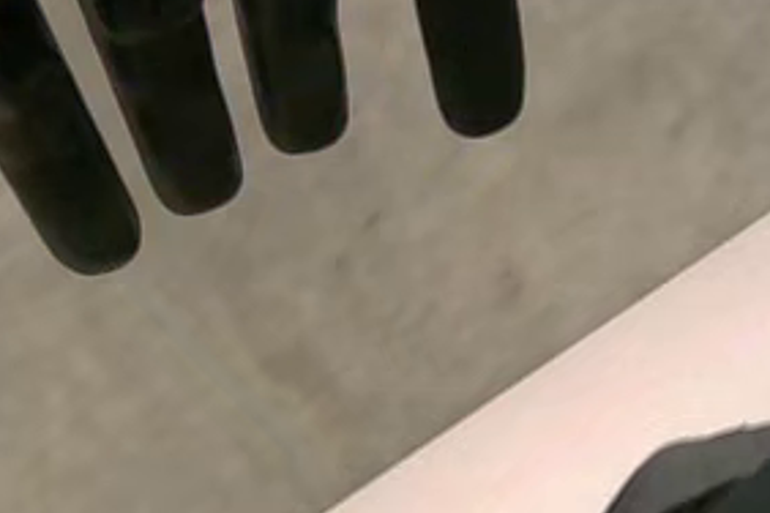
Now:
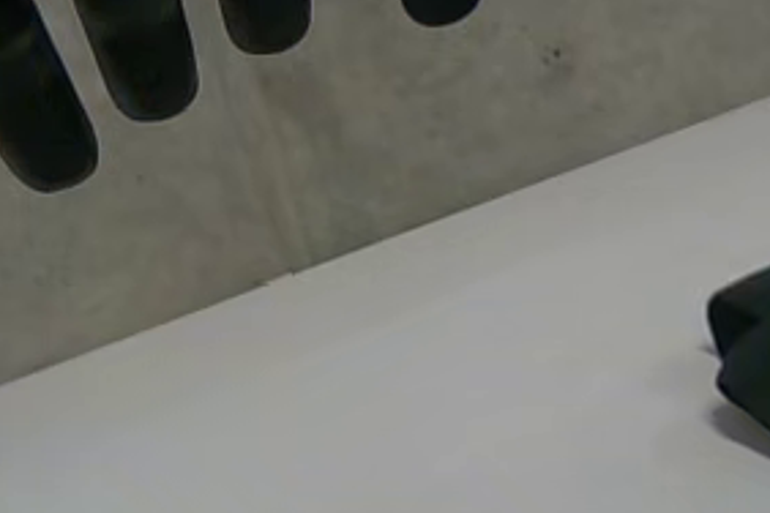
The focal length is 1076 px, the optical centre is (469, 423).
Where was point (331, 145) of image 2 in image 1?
[331, 401]
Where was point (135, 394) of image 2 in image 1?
out of view
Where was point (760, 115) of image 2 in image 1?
[691, 285]
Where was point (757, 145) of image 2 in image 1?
[694, 319]
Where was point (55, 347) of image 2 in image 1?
out of view
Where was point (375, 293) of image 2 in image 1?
out of view
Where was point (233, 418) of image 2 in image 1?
out of view
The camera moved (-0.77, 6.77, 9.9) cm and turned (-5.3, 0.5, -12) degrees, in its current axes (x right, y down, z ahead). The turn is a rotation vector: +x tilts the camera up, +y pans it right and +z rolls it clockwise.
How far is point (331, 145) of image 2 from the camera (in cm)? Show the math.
Same point in image 1: (331, 401)
Lens distortion: small
With the camera's turn undone = (331, 401) rotated by (5.3, -0.5, 12) degrees = (339, 272)
Shift in y = 272 - 145 = 127 px
Pixels from centre = 272 - 423 = -151 px
Depth = (focal length * move down - pixels from centre * move ahead) / shift = (1076 * 6.77 - (-151) * 9.9) / 127 = (7284.52 - (-1494.9)) / 127 = 8779.42 / 127 = 69.1 cm
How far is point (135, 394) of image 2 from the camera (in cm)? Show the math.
Same point in image 1: out of view, so can't triangulate
Depth by eye ~ 58.2 cm
